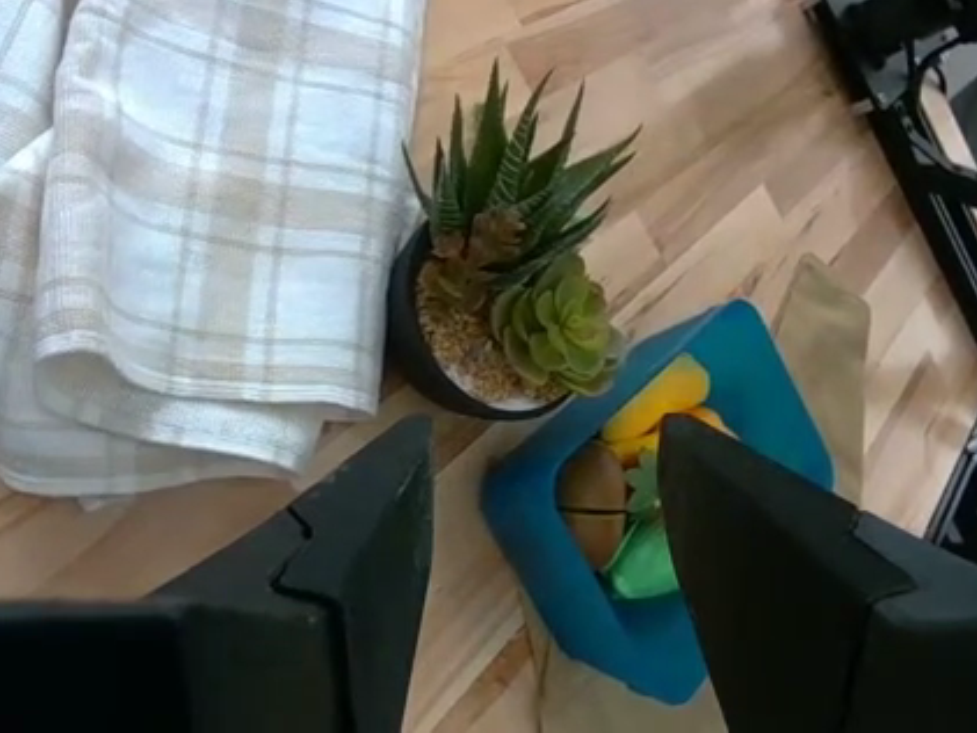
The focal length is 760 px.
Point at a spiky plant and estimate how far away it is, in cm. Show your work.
Position in the image: (504, 198)
Edge pixels: (450, 125), (575, 250)
Apparent size = sqrt((575 - 450)^2 + (250 - 125)^2) = 177 px
Actual size: about 6.9 cm
Distance = focal length * actual size / apparent size = 760 * 6.9 / 177 = 29.6 cm
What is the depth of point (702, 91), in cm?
54.9
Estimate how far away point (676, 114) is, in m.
0.53
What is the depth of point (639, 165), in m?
0.49
